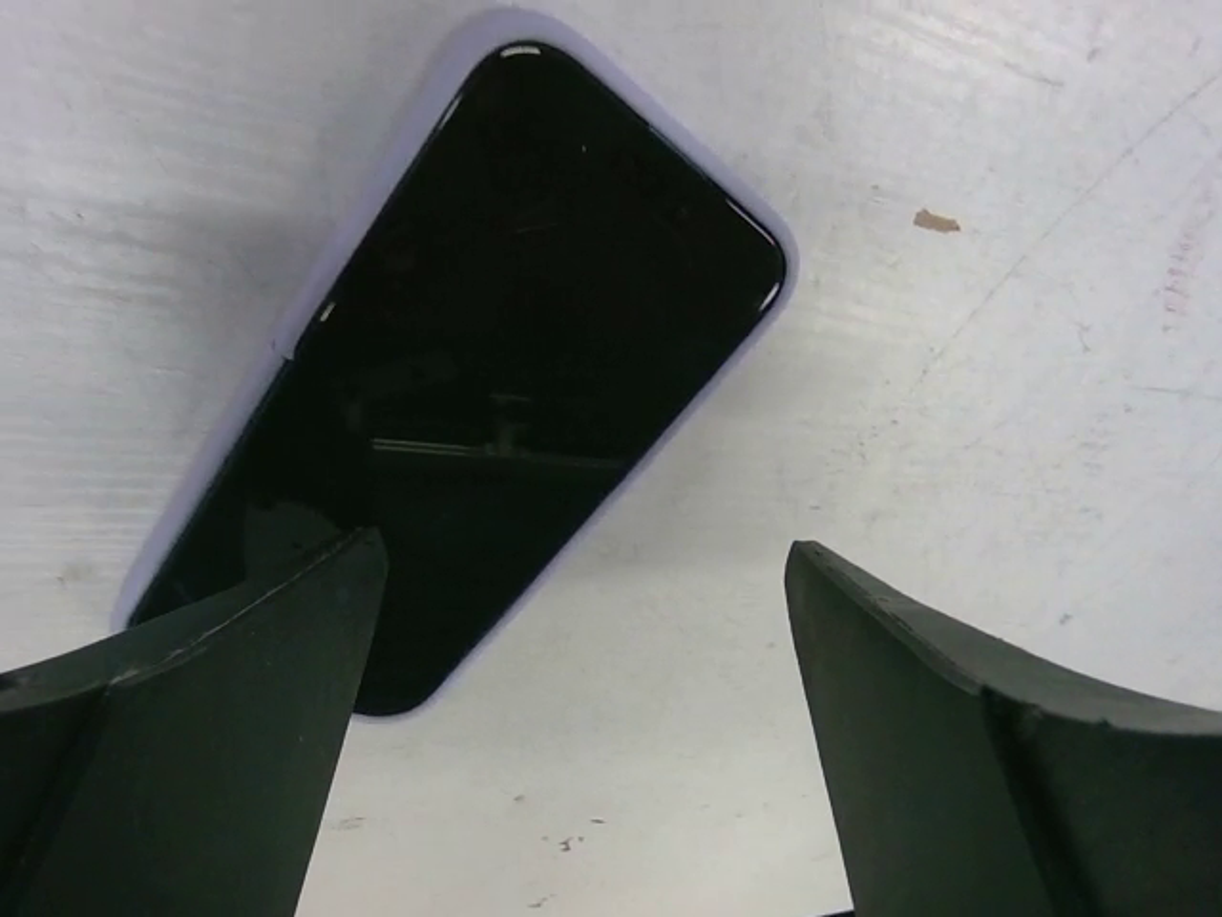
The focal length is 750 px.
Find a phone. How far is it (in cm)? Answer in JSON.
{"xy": [554, 268], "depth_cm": 13.3}
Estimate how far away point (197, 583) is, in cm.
15.1
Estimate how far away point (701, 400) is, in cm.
15.9
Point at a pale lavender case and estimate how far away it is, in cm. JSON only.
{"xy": [493, 29], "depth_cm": 11.7}
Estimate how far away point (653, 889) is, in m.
0.320
